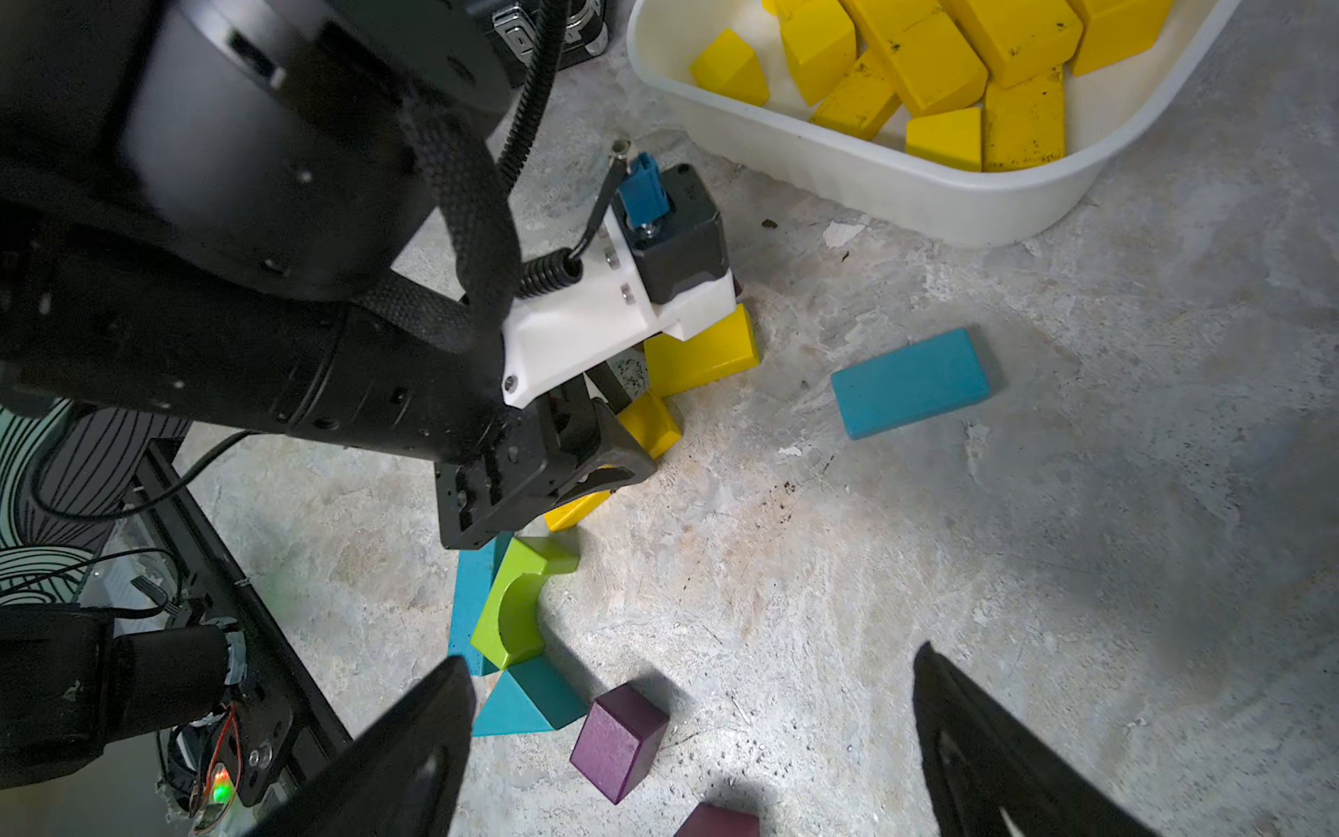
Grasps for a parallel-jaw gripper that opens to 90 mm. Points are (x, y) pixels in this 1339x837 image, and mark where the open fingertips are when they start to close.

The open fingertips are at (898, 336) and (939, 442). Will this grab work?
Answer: Yes

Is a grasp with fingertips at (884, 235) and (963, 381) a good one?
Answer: No

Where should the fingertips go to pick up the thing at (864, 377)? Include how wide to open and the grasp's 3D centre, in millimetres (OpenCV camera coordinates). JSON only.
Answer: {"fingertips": [[886, 339], [926, 448]], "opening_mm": 52, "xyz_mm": [105, -10, 220]}

